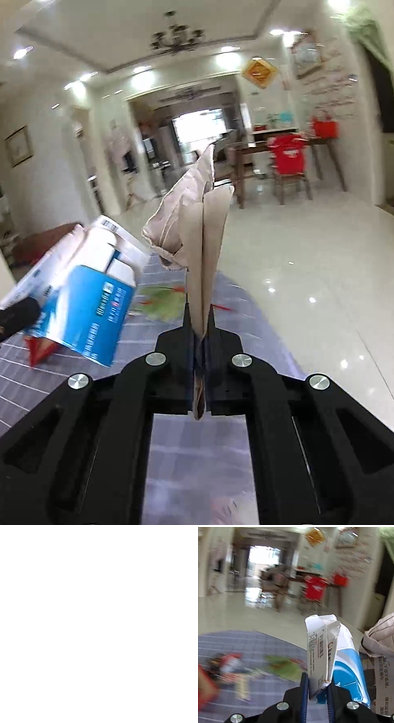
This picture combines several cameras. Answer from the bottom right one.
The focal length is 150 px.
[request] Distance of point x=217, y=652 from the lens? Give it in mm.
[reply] 382 mm
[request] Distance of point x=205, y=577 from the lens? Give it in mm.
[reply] 3414 mm
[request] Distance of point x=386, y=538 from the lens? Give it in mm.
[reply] 1914 mm
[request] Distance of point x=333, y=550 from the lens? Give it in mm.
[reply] 3772 mm
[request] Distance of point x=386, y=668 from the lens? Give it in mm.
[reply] 154 mm
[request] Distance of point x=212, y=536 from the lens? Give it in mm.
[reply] 3196 mm
